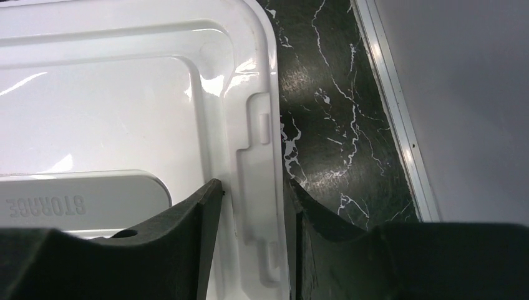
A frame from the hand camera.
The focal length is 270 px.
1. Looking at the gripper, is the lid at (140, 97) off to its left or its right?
left
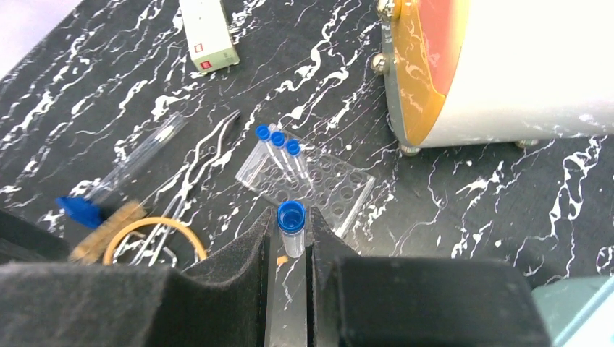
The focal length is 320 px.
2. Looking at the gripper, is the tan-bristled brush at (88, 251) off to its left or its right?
left
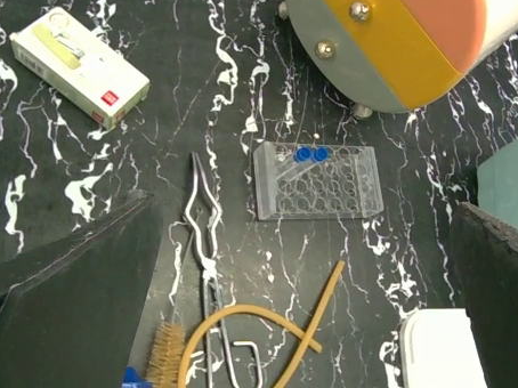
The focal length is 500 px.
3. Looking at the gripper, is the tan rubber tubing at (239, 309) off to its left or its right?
left
